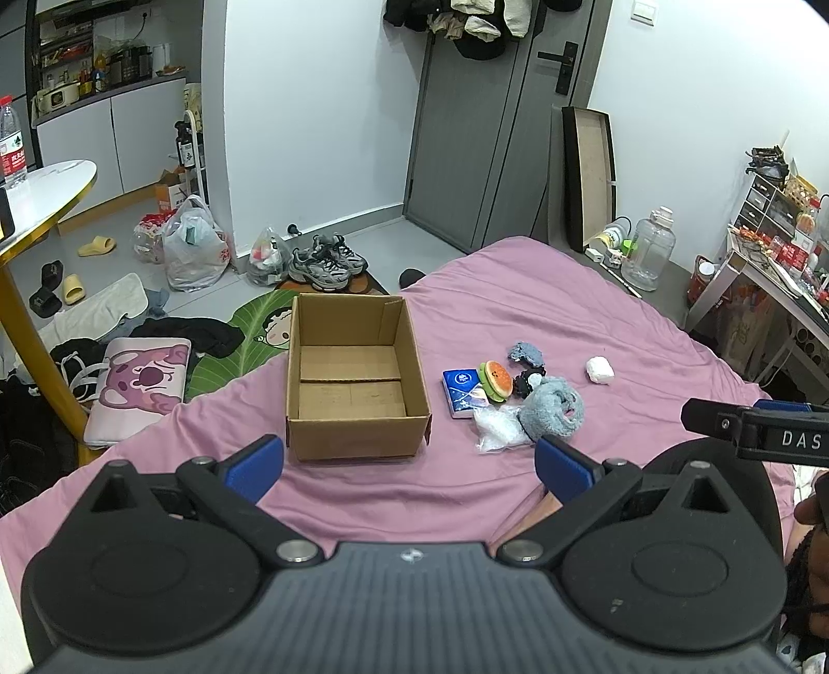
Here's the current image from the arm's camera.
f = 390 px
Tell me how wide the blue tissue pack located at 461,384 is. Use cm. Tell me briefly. Something like 5.2 cm.
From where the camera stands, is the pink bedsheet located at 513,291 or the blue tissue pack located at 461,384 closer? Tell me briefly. The blue tissue pack, I think.
